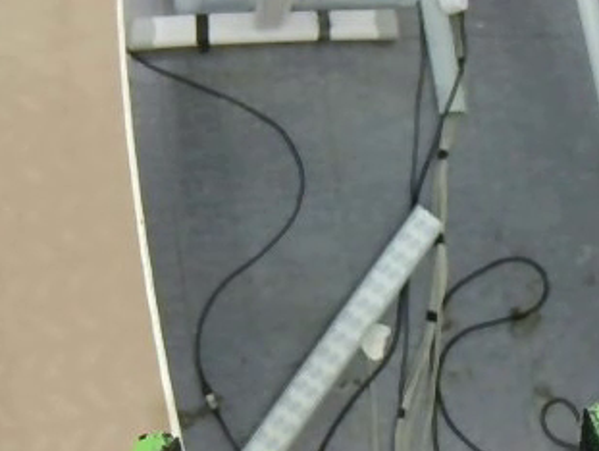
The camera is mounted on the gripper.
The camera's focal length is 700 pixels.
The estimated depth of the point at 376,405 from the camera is 1.20 m.
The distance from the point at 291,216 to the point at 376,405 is 0.36 m.
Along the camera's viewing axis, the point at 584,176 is 1.34 m out.
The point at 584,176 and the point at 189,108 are 0.79 m apart.
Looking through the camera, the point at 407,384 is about 1.21 m away.
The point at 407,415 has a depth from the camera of 1.20 m.
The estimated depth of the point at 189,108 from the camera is 1.25 m.
